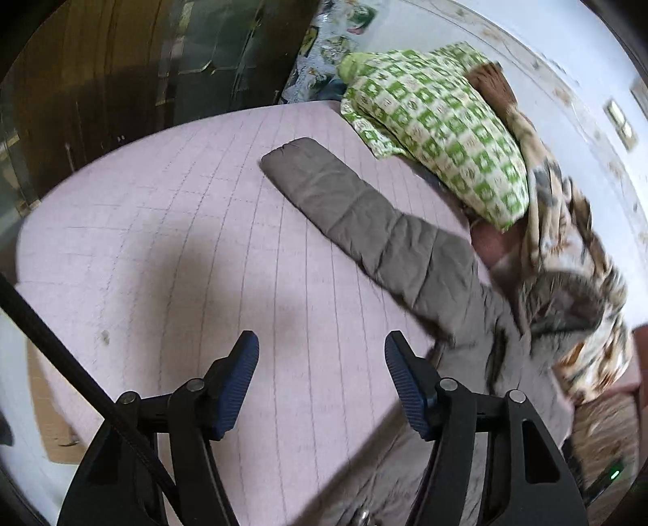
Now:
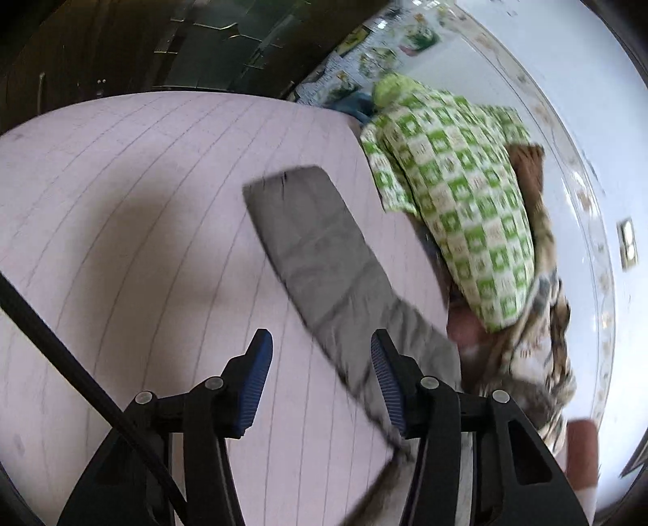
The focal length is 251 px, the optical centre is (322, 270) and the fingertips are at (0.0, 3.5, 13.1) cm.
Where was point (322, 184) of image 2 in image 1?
[312, 146]
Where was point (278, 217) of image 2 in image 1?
[285, 171]
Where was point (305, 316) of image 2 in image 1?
[321, 227]
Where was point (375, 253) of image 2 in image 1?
[374, 186]
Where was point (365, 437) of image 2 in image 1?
[397, 319]
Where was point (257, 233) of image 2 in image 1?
[274, 185]
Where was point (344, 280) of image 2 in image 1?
[345, 200]
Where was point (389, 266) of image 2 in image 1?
[388, 194]
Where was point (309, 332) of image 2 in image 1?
[326, 237]
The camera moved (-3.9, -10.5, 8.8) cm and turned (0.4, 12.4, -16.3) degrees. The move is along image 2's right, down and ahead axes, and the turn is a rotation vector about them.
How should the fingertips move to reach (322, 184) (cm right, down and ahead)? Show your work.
Same point in image 1: (312, 146)
Lens distortion: too large to triangulate
Depth ≈ 27.4 cm
Right of the camera ≈ 0.0 cm
Down from the camera ≈ -9.8 cm
Offset = (right, down, depth) - fingertips = (0.0, -9.8, 27.4) - (0.0, 3.5, 13.1) = (0.0, -13.3, 14.3) cm
Would the fingertips close on that exact spot? no
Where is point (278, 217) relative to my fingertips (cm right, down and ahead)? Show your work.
Same point in image 1: (285, 171)
Lens distortion: too large to triangulate
Depth ≈ 22.0 cm
Right of the camera ≈ -4.0 cm
Down from the camera ≈ -4.8 cm
Offset = (right, down, depth) - fingertips = (-4.0, -4.8, 22.0) - (0.0, 3.5, 13.1) = (-4.0, -8.3, 8.9) cm
Would the fingertips close on that exact spot? no
